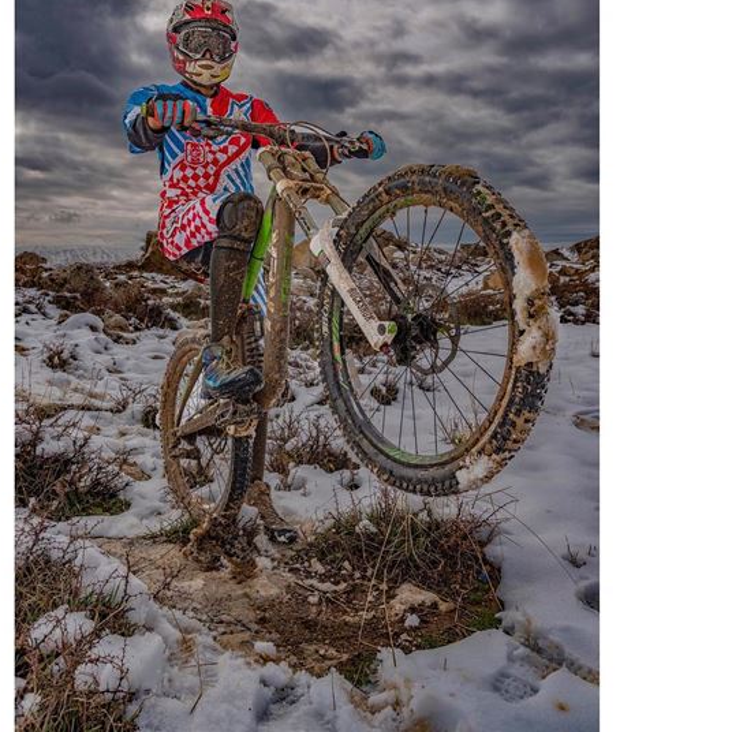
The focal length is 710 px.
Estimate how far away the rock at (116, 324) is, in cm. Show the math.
Edge pixels: (103, 322), (132, 327)
Physical size ≈ 24.6 cm
Size in the image = √((132 - 103)² + (327 - 322)²) = 29 px
Distance from the camera = focal length × physical size / size in the image = 710 × 24.6 / 29 = 602.3 cm
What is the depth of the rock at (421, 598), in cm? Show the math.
Edge pixels: (389, 609), (453, 604)
Physical size ≈ 18.7 cm
Size in the image = √((453 - 389)² + (609 - 604)²) = 64 px
Distance from the camera = focal length × physical size / size in the image = 710 × 18.7 / 64 = 207.5 cm
